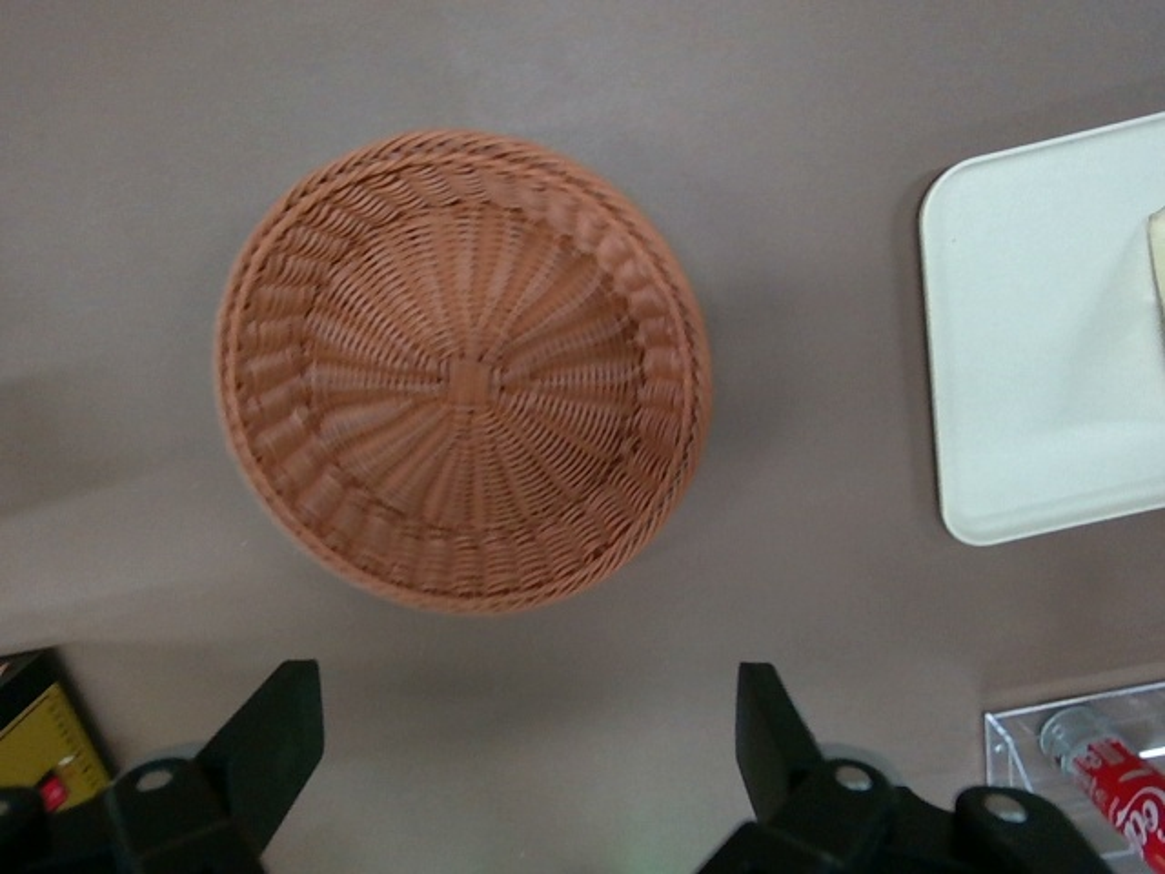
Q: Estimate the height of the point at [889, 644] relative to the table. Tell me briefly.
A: Relative to the table, the height of the point at [889, 644] is 0.0 cm.
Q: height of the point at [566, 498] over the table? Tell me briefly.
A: Measured up from the table, the point at [566, 498] is at 1.8 cm.
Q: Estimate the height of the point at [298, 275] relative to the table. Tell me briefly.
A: Measured up from the table, the point at [298, 275] is at 3.1 cm.
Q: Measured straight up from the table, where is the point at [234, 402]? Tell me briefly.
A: The point at [234, 402] is 5.6 cm above the table.
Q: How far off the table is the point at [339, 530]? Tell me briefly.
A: The point at [339, 530] is 4.1 cm above the table.
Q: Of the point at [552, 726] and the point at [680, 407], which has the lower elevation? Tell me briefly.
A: The one that's lower is the point at [552, 726].
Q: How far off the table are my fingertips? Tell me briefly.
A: The tool tip's height over the table is 32.2 cm.
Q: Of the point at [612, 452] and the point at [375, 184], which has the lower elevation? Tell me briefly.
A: Of the point at [612, 452] and the point at [375, 184], the point at [612, 452] is lower.
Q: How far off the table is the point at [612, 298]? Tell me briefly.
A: Relative to the table, the height of the point at [612, 298] is 1.6 cm.
